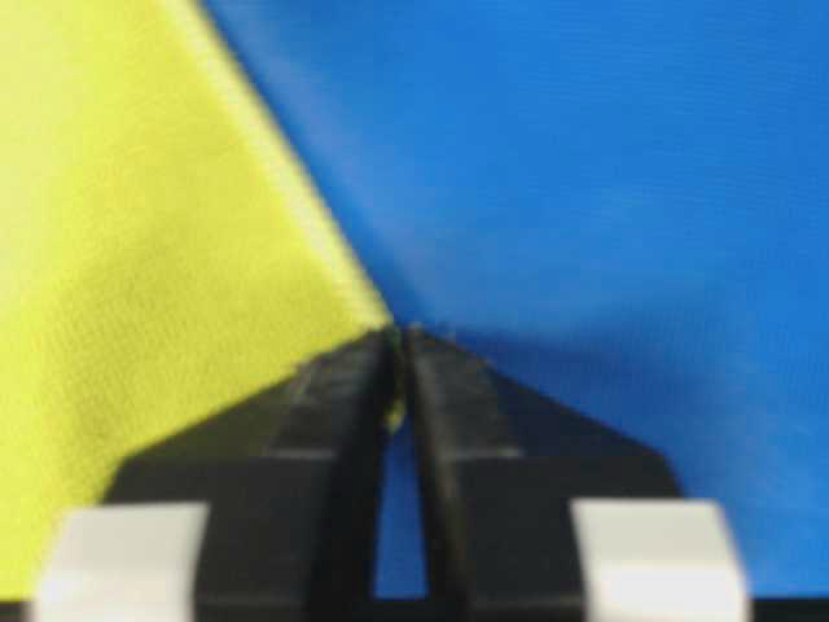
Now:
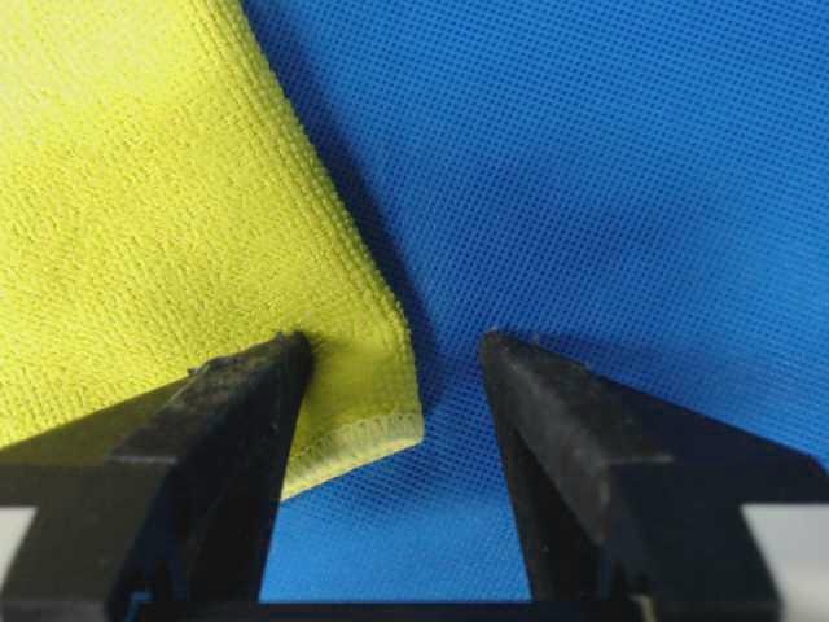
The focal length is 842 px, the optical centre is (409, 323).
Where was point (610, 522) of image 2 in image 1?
on the gripper
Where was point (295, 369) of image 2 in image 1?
on the gripper
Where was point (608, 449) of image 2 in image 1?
on the gripper
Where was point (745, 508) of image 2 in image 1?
on the gripper
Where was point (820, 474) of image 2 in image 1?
on the gripper
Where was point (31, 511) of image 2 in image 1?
on the gripper
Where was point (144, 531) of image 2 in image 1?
on the gripper
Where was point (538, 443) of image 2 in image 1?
on the gripper
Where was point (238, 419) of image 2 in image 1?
on the gripper
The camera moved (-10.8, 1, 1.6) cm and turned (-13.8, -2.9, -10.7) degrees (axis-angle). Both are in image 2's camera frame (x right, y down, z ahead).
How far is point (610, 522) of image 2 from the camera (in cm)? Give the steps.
In image 1: it moves with the camera, so can't triangulate
Depth ≈ 9.0 cm
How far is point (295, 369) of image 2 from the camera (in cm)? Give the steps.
In image 1: it moves with the camera, so can't triangulate
Depth ≈ 15.1 cm
